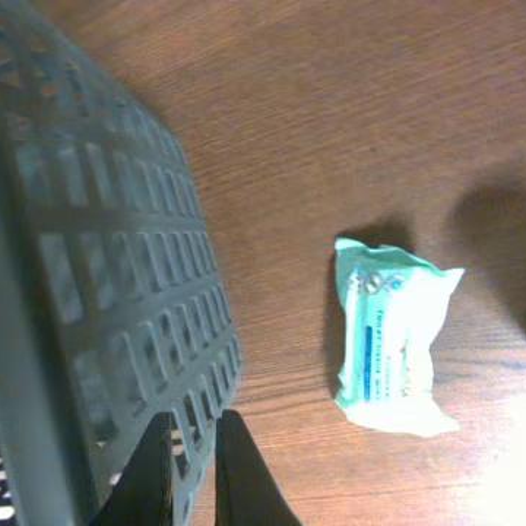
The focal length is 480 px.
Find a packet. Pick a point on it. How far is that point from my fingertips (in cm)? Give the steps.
Where the fingertips would meet: pixel (200, 435), depth ≈ 9.5 cm
Packet: pixel (396, 290), depth ≈ 28.9 cm
Ahead = object depth - fingertip depth = 28.9 - 9.5 = 19.4 cm
Right of the fingertips ≈ 12.0 cm
Down from the fingertips ≈ -1.7 cm
Straight-line distance = √(ahead² + right² + down²) = √(19.4² + 12.0² + (-1.7)²) = 22.9 cm
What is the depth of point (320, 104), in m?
0.333
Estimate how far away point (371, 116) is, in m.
0.323
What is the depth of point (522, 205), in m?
0.300
